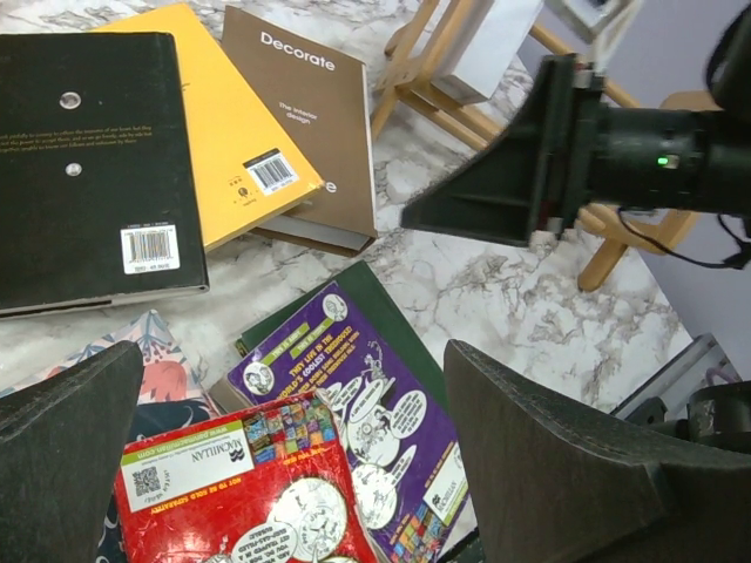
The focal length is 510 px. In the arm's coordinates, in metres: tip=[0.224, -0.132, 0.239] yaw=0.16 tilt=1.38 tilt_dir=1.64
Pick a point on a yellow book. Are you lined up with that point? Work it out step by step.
Yellow book: pixel (257, 178)
Going straight down, the gripper lands at: (171, 443)
Offset right in the picture ≈ 0.042 m
Offset up in the picture ≈ 0.201 m
Picture right, in the arm's axes = (cos(yaw), sin(yaw)) = (cos(0.16), sin(0.16)) = (0.987, 0.159)
Picture up, in the arm's axes = (-sin(yaw), cos(yaw)) = (-0.159, 0.987)
Move = offset right × picture right + offset up × picture up = 0.042 × (0.987, 0.159) + 0.201 × (-0.159, 0.987) = (0.009, 0.205) m
Target = tip + move = (0.224, -0.132) + (0.009, 0.205) = (0.233, 0.073) m
Distance to move = √(0.009² + 0.205²) = 0.205 m
Lined up (within 0.02 m)? 0.205 ≥ 0.02, so no
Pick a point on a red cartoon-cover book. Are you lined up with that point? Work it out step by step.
Red cartoon-cover book: pixel (232, 487)
Going straight down, the gripper lands at: (171, 443)
Offset right in the picture ≈ 0.035 m
Offset up in the picture ≈ -0.021 m
Picture right, in the arm's axes = (cos(yaw), sin(yaw)) = (cos(0.16), sin(0.16)) = (0.987, 0.159)
Picture up, in the arm's axes = (-sin(yaw), cos(yaw)) = (-0.159, 0.987)
Move = offset right × picture right + offset up × picture up = 0.035 × (0.987, 0.159) + (-0.021) × (-0.159, 0.987) = (0.038, -0.015) m
Target = tip + move = (0.224, -0.132) + (0.038, -0.015) = (0.262, -0.147) m
Distance to move = √(0.038² + (-0.015)²) = 0.041 m
Lined up (within 0.02 m)? 0.041 ≥ 0.02, so no
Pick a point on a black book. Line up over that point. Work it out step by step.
Black book: pixel (78, 219)
Going straight down, the gripper lands at: (171, 443)
Offset right in the picture ≈ -0.073 m
Offset up in the picture ≈ 0.140 m
Picture right, in the arm's axes = (cos(yaw), sin(yaw)) = (cos(0.16), sin(0.16)) = (0.987, 0.159)
Picture up, in the arm's axes = (-sin(yaw), cos(yaw)) = (-0.159, 0.987)
Move = offset right × picture right + offset up × picture up = -0.073 × (0.987, 0.159) + 0.140 × (-0.159, 0.987) = (-0.094, 0.127) m
Target = tip + move = (0.224, -0.132) + (-0.094, 0.127) = (0.130, -0.005) m
Distance to move = √((-0.094)² + 0.127²) = 0.158 m
Lined up to begin with (within 0.02 m)? 0.158 ≥ 0.02, so no
